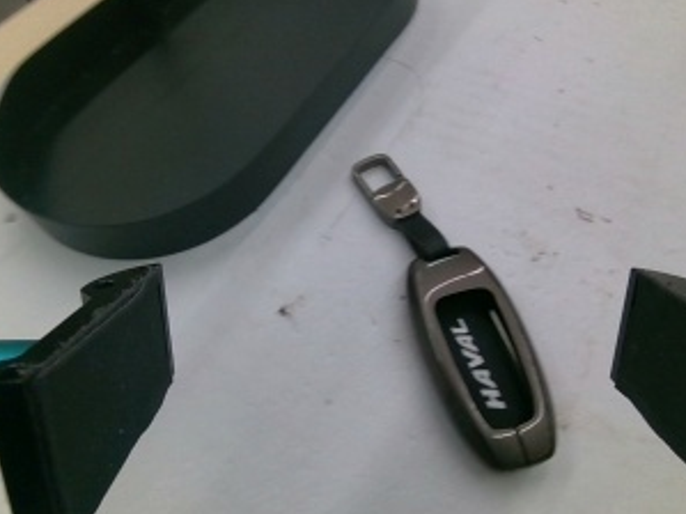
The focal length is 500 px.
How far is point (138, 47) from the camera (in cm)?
31.0
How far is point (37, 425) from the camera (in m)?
0.058
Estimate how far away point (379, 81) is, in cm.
28.5
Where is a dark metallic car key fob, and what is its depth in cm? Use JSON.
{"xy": [482, 359], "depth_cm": 18.5}
